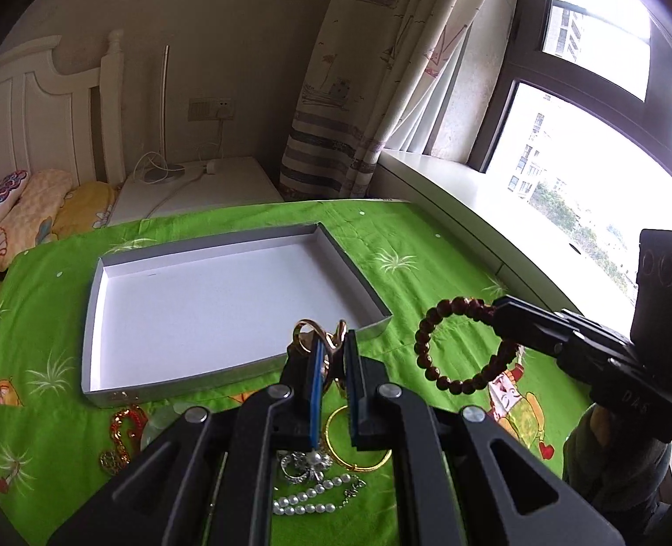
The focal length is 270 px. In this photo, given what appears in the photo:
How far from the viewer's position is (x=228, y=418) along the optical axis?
70 mm

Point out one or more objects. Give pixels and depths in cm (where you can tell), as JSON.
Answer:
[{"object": "empty grey tray", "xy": [231, 379], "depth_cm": 19.1}, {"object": "dark red bead bracelet", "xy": [459, 342]}, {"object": "green-cloth table", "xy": [424, 248], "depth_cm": 42.6}]

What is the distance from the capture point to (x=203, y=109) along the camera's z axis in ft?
2.476

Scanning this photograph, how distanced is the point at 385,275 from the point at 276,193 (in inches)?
21.56

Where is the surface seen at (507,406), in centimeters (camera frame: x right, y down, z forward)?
(18.9, 14.7, 22.7)

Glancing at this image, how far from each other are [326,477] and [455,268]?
1.154 feet

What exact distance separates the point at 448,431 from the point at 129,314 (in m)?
0.284

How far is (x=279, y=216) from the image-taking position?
0.405m

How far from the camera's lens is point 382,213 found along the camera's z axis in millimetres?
482

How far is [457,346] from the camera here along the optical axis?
0.918 feet

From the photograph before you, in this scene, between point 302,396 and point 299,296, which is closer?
point 302,396

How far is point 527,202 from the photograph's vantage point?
0.697m

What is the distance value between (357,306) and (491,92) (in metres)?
0.869

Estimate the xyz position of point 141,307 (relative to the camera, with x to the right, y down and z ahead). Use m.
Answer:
(-0.199, 0.035, 0.224)

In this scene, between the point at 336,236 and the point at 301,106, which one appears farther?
the point at 301,106

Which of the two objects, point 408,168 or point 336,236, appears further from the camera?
point 408,168

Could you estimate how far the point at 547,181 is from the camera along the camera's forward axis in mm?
618

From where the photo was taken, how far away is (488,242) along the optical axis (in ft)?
1.390
